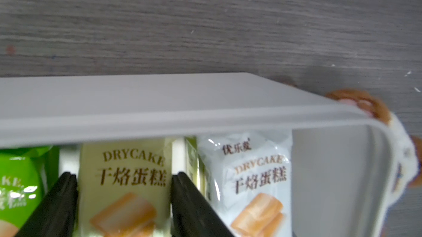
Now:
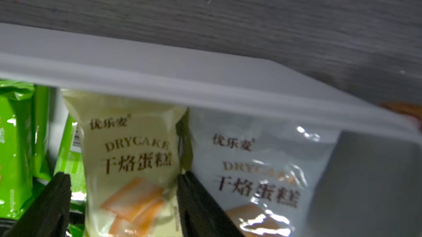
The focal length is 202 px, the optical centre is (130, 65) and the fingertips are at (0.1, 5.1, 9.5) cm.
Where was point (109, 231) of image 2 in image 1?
out of view
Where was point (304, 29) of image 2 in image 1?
[265, 43]
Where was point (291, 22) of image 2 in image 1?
[255, 40]
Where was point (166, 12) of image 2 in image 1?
[158, 45]
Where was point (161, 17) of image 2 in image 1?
[154, 50]
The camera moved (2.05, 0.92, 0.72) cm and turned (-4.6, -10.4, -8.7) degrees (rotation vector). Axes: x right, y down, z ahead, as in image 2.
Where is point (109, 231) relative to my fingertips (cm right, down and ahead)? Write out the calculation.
Match in image 1: out of view, so can't triangulate
Estimated depth ≈ 7.9 cm
Right of the camera ≈ -0.8 cm
Down from the camera ≈ 6.0 cm
Offset = (right, down, depth) - fingertips = (-0.8, 6.0, 7.9) - (0.1, 5.1, 9.5) = (-0.9, 0.9, -1.6) cm
Between the fingers? yes
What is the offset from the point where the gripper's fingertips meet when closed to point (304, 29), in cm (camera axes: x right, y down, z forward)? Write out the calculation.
Match in image 1: (265, 43)
Lens distortion: small
Without the rotation = (265, 43) rotated by (4.6, 10.4, 8.7) degrees = (331, 49)
Disparity in x = 331 - 304 = 27 px
Pixels from centre = 331 - 130 = 201 px
Depth = (focal length * move right - pixels from centre * move ahead) / disparity = (202 * 2.05 - 201 * 0.72) / 27 = (414.1 - 144.72) / 27 = 269.38 / 27 = 10.0 cm
Right of the camera = (x - centre x) * depth / focal length = (304 - 130) * 10.0 / 202 = 8.6 cm
Down from the camera = (y - centre y) * depth / focal length = (29 - 65) * 10.0 / 202 = -1.8 cm
Offset = (right, down, depth) - fingertips = (8.6, -1.8, 10.0) - (0.1, 5.1, 9.5) = (8.5, -6.9, 0.5) cm
Between the fingers? no
